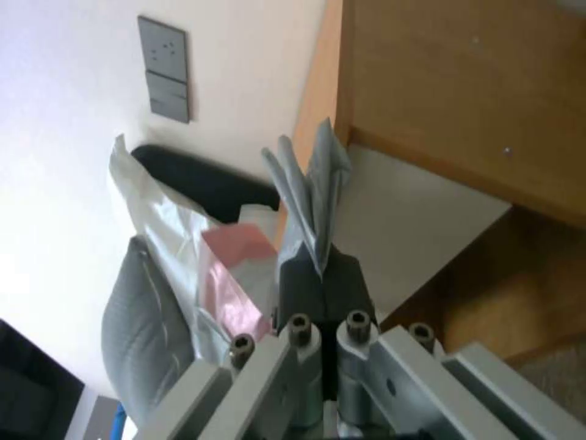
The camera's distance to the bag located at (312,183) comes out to 4.9 inches.
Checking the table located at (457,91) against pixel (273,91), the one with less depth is the table located at (457,91).
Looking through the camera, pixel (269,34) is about 20.8 inches away.
